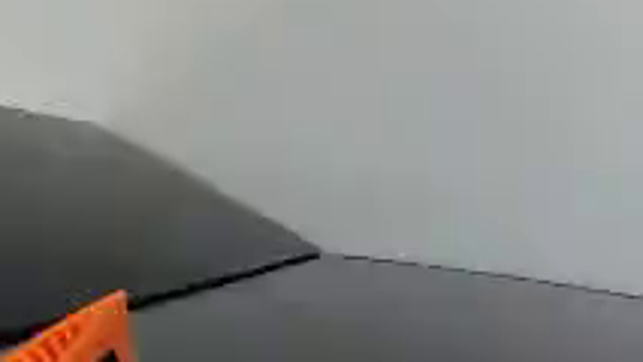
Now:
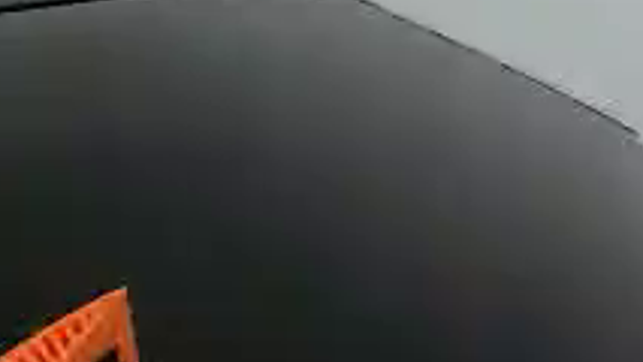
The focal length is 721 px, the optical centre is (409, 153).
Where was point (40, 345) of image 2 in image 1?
on the gripper
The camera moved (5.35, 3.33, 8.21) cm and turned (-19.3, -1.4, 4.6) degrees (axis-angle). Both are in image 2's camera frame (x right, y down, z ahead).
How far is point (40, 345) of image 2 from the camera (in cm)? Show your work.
Same point in image 1: it moves with the camera, so can't triangulate
Depth by eye ≈ 15.0 cm
